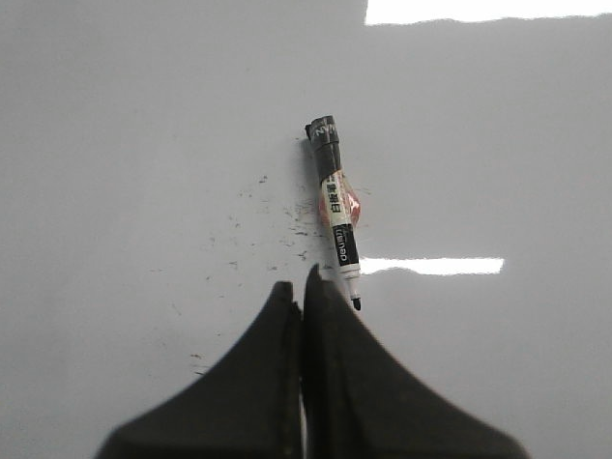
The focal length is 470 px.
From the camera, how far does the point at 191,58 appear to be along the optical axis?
1.213 ft

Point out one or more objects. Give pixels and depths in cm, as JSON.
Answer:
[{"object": "glossy pale grey whiteboard", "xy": [114, 142], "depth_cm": 36.1}, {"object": "black-and-white marker pen", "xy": [335, 215], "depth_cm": 32.8}]

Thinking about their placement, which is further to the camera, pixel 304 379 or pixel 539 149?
pixel 539 149

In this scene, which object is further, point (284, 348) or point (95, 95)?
point (95, 95)

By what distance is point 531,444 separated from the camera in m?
0.330

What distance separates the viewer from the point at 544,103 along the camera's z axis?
1.195 ft

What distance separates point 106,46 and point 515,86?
32.2 cm

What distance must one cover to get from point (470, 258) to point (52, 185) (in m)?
0.314

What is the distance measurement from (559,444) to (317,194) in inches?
9.37

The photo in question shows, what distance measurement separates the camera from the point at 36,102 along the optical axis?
364mm

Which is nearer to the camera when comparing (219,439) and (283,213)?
(219,439)

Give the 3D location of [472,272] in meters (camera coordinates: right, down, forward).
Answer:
(0.121, 0.031, 0.347)

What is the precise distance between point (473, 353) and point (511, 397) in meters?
0.038

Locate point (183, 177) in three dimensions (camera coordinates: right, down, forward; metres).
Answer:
(-0.093, -0.040, 0.358)

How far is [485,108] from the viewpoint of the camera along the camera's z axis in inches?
14.34

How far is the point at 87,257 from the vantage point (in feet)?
1.147

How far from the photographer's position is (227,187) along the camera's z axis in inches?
14.05

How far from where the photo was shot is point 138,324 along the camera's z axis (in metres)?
0.344
